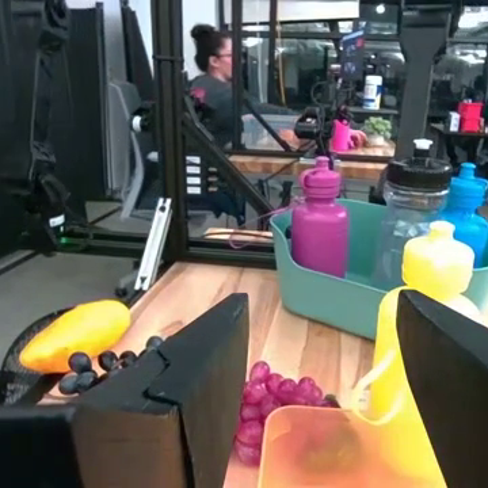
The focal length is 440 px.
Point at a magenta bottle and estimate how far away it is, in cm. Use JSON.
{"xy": [321, 222], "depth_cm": 52.9}
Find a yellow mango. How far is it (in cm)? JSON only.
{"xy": [86, 331], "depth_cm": 45.1}
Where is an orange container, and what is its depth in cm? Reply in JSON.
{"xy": [321, 442], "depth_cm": 31.4}
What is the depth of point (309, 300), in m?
0.541
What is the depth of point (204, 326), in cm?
8.4
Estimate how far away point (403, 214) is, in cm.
47.9
